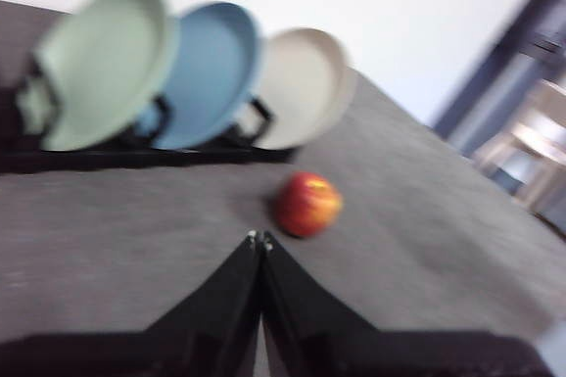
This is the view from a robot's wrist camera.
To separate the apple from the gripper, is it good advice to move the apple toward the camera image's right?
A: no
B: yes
B
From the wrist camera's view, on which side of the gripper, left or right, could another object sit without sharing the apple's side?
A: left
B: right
A
